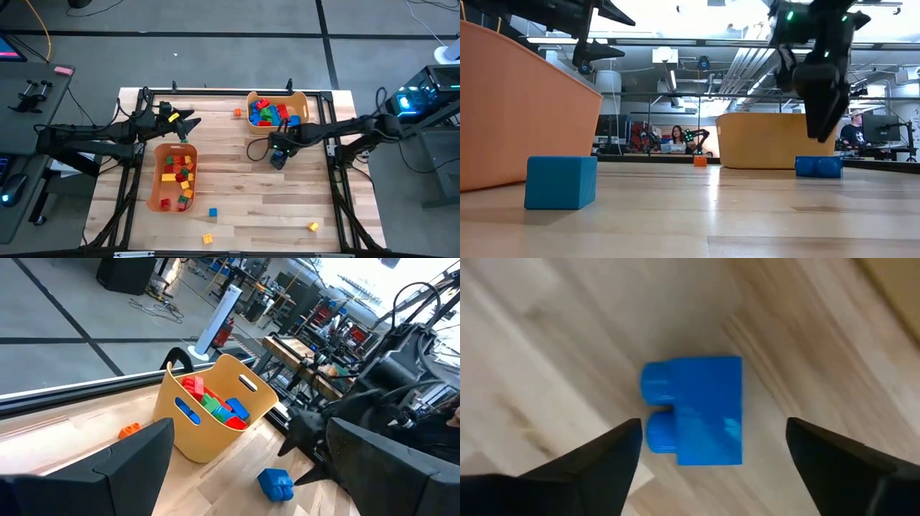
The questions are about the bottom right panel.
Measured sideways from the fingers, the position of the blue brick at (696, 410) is 0.01 m to the left.
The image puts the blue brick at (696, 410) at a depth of 0.13 m.
